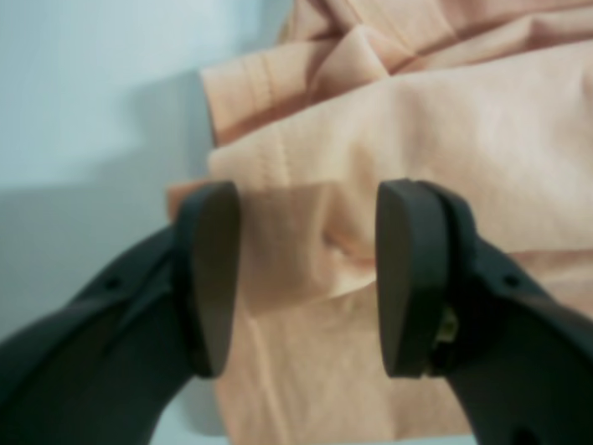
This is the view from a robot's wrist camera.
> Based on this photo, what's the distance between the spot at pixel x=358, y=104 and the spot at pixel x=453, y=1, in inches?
2.2in
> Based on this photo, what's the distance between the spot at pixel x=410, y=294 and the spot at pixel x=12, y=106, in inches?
7.1in
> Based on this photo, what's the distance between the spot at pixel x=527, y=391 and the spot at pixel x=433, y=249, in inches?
1.1in
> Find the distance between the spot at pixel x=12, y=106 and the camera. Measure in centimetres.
18.9cm
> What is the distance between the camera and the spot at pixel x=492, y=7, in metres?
0.145m
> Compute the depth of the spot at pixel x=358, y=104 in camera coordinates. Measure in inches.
4.9in
